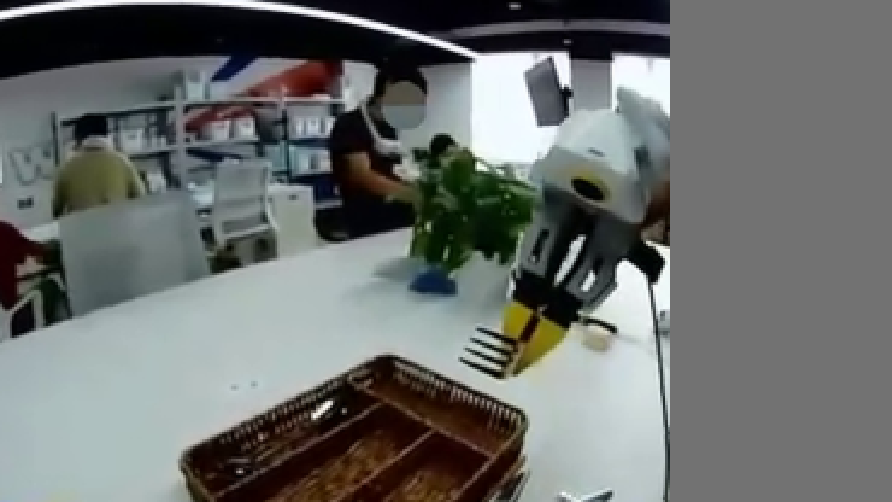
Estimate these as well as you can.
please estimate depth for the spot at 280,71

5706 mm

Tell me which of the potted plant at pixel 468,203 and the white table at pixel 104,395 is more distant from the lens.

the potted plant

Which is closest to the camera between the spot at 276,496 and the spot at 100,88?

the spot at 276,496

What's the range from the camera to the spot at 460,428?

512 mm

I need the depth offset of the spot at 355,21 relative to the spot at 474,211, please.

3442 mm

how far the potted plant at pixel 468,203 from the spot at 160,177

4903 mm

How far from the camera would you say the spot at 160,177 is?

5024 mm

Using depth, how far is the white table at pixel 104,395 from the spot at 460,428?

564 mm

